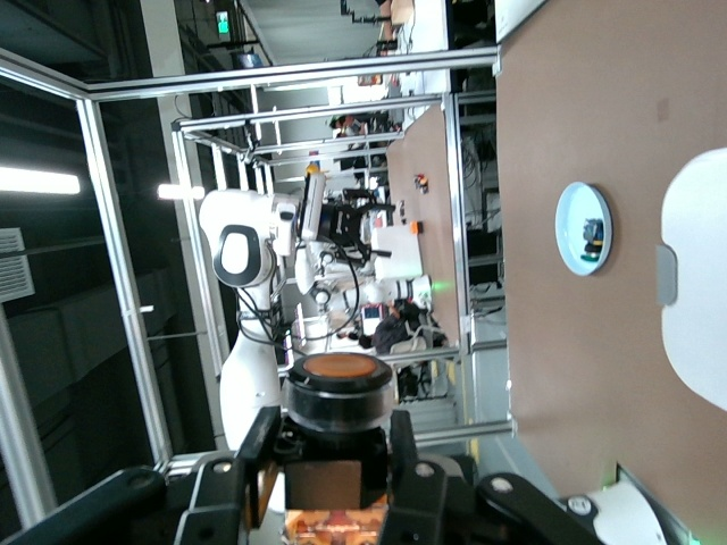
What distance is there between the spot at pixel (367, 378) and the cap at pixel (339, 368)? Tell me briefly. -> 0.5 inches or so.
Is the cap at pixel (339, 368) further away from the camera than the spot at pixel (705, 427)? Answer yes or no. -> No.
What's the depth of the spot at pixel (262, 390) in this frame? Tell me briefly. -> 27.8 inches from the camera.
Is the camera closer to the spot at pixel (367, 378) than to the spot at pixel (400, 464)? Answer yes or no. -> No.
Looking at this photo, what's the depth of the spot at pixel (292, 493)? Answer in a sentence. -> The camera is 5.6 inches from the spot at pixel (292, 493).
